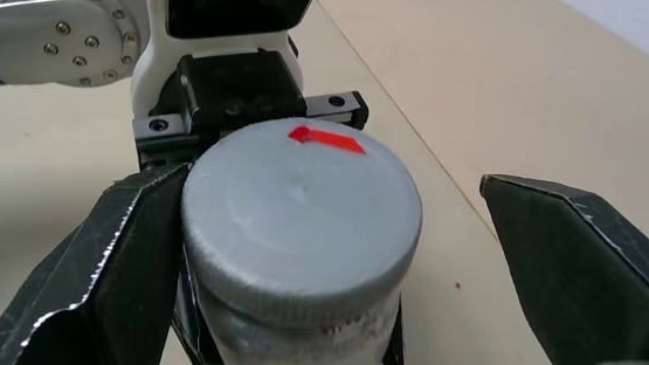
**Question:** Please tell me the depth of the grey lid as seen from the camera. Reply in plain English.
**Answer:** From the lens, the grey lid is about 8.4 centimeters away.

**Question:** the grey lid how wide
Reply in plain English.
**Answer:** The width of the grey lid is 4.4 centimeters.

